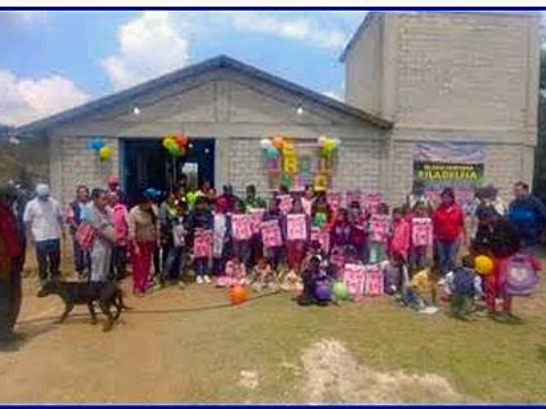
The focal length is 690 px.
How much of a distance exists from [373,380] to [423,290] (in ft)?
10.9

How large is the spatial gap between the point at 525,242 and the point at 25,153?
21.1 m

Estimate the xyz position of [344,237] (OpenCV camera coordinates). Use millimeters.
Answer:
(1042, 472, 10025)

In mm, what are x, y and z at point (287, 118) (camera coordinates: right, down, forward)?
(277, -1618, 13067)

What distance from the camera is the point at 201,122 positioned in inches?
513

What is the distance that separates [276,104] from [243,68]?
910 millimetres

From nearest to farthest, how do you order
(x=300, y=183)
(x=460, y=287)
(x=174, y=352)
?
(x=174, y=352) < (x=460, y=287) < (x=300, y=183)

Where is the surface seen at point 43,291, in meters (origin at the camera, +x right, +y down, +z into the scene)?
(-2.53, 0.96, 7.68)

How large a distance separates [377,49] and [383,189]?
10.5 ft

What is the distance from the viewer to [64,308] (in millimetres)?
8674

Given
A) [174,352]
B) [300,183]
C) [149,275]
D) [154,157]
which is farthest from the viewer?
[154,157]

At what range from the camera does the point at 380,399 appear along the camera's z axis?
5777 millimetres

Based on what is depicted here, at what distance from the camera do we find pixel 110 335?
742cm

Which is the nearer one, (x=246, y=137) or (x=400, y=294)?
(x=400, y=294)

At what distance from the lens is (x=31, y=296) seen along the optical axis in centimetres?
973

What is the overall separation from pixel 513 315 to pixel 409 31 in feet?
23.3

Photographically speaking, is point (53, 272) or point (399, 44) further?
point (399, 44)

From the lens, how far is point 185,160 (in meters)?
17.2

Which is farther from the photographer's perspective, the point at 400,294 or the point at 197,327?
the point at 400,294

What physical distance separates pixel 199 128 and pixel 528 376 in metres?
8.14

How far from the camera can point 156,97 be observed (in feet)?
42.6

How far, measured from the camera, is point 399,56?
1377cm

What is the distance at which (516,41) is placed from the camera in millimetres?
13653
